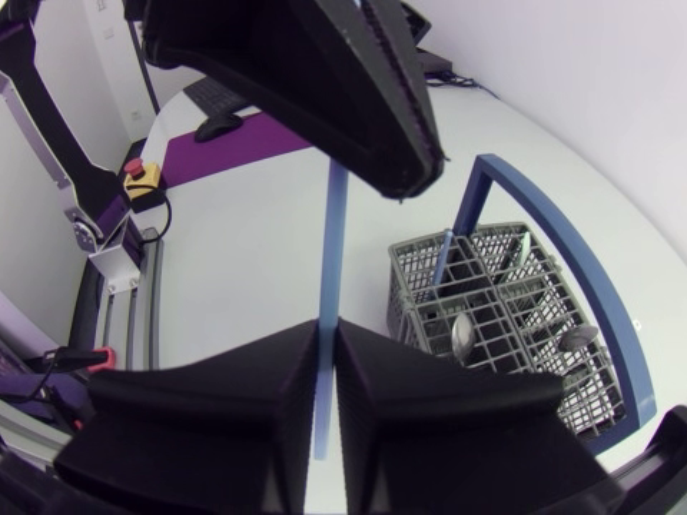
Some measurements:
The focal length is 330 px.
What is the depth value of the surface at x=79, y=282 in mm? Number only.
1320
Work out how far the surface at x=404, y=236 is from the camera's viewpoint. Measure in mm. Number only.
453
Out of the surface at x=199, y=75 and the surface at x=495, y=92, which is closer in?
surface at x=495, y=92
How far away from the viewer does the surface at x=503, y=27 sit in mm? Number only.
643
